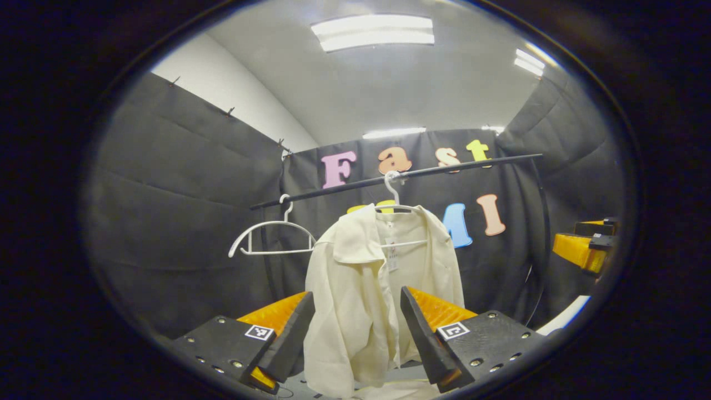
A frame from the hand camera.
How far is the cream shirt near x=377, y=294 from me, looking through this camera, in millimeters? -> 307 mm
Given 100 mm, is the point at x=374, y=279 nearer the camera than that? -> no
What's the depth of the point at x=326, y=150 in this frame, in millimeters? -> 1467 mm
Which is nearest the camera out of the point at x=416, y=102 and the point at x=482, y=305? -> the point at x=482, y=305
what is distance between the cream shirt near x=377, y=294 and the point at x=416, y=102
Answer in millimeters. -> 2848 mm
Say which is nearer to the lens: the point at x=439, y=198 or the point at x=434, y=226. -> the point at x=434, y=226
